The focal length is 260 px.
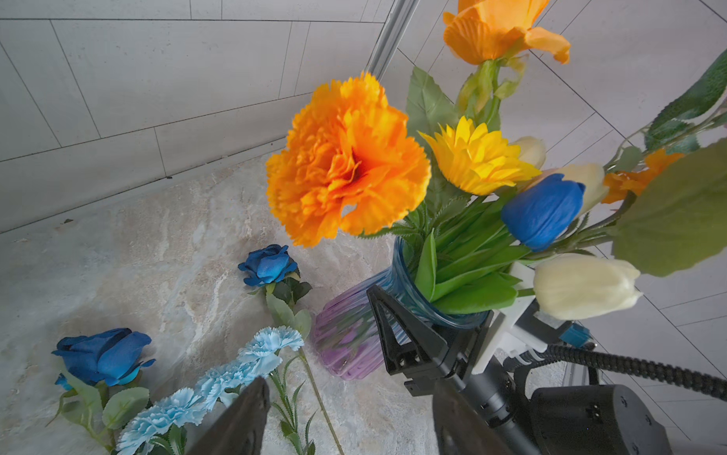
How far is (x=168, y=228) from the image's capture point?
0.351 metres

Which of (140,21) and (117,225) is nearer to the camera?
(140,21)

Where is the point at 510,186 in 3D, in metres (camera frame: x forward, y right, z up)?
(0.163, 0.089, 0.023)

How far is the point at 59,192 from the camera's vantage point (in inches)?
12.27

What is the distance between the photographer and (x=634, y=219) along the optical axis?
156mm

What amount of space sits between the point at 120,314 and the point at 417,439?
0.400 m

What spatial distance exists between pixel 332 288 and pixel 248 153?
27.5 cm

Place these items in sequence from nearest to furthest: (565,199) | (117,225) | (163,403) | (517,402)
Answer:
(565,199), (517,402), (163,403), (117,225)

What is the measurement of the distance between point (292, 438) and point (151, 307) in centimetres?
21.8

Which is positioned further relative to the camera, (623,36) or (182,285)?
(623,36)

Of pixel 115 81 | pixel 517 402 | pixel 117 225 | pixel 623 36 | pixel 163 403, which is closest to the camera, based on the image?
pixel 517 402

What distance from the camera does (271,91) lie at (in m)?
0.433

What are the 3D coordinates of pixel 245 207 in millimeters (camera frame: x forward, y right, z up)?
(414, -190, 29)

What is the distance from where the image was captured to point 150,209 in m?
0.352

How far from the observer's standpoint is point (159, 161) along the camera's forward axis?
382 millimetres

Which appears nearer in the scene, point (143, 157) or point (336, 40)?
point (143, 157)

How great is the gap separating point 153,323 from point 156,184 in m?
0.190

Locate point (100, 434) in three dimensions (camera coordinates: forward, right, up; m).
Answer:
(0.224, -0.239, -0.175)

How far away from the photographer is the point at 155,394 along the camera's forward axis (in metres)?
0.265

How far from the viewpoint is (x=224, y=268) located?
1.172 feet

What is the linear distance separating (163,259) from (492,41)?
1.306 feet

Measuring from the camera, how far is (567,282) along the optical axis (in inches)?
5.65

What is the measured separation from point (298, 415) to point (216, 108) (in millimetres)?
410
